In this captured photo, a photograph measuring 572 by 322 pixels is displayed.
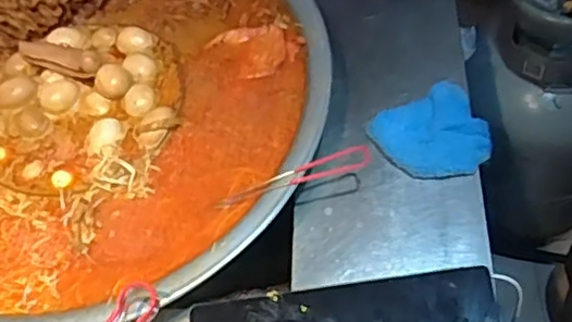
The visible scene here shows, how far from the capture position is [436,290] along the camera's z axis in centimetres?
63.0

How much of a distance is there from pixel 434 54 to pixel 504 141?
375 millimetres

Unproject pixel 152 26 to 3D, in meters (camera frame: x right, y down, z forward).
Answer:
(-0.163, -0.166, 0.869)

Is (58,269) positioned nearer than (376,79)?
Yes

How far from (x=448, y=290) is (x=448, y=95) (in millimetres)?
231

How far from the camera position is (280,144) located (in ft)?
2.409

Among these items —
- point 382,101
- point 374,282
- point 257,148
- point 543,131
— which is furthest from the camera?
point 543,131

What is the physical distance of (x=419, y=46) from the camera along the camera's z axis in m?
0.835

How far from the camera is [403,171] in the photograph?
0.729 m

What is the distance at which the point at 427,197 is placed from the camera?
710mm

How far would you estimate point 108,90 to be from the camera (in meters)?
0.798

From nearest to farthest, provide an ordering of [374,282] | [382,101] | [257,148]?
[374,282], [257,148], [382,101]

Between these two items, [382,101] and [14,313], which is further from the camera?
[382,101]

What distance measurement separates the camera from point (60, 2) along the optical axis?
88.2cm

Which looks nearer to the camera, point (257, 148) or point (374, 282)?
point (374, 282)

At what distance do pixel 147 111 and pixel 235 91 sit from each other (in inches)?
4.06

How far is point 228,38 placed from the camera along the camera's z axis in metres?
0.831

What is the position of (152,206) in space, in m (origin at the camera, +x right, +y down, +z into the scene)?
(-0.139, 0.048, 0.726)

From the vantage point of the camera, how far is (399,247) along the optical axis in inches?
27.06

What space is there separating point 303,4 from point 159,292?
38.8 centimetres

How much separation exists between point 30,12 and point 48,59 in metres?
0.077

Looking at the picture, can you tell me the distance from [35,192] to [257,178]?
0.816 ft

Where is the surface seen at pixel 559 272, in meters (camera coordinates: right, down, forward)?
(0.604, 0.245, 1.430)
